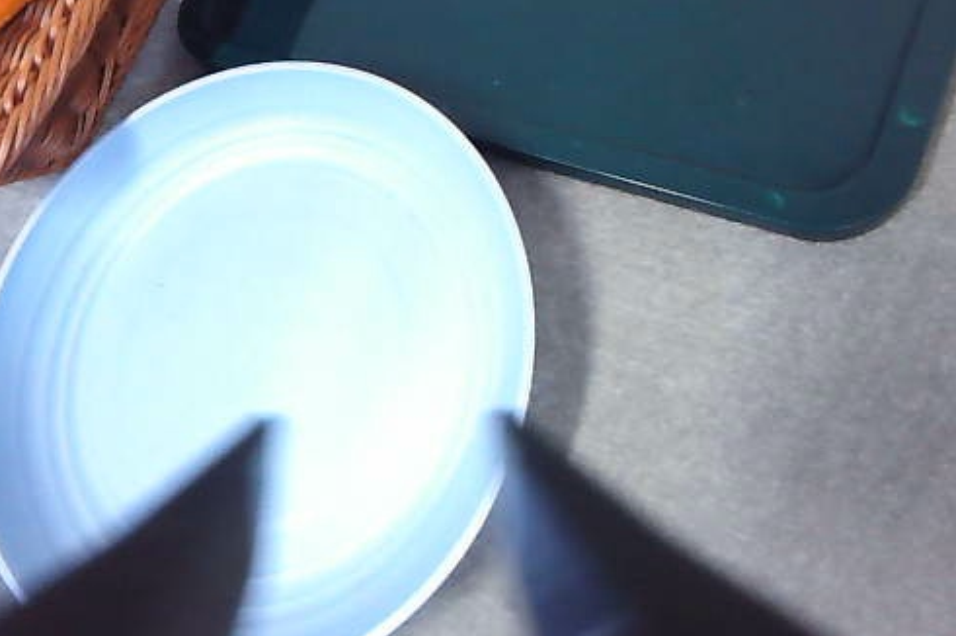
**Question:** Hit the basket @ x=12, y=114 sideways toward the farthest side edge of the frame. Which way is that, left or right?
**Answer:** right

**Question:** If the two vertical halves of the frame changed places, would the part of the plate @ x=285, y=244 be found to the right of the centre line?
**Answer:** yes

**Question:** Should a planner that only sees the right half of the picture be able to grasp the plate @ x=285, y=244?
**Answer:** no

